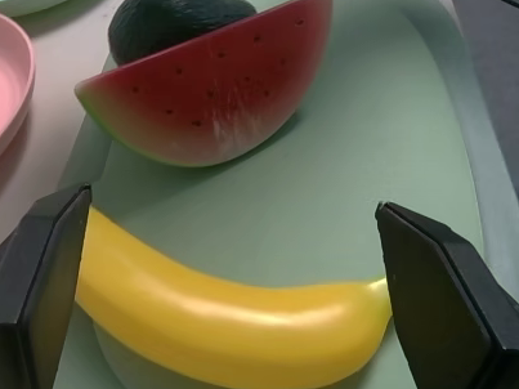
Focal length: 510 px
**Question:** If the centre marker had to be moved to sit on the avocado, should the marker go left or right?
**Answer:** Left.

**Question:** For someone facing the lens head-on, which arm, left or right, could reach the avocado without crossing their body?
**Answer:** Right.

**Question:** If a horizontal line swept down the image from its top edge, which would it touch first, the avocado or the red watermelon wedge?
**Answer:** The avocado.

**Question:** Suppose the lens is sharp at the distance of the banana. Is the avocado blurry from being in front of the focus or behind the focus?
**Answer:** Behind the focus.

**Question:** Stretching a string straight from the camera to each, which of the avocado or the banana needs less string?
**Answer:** The banana.

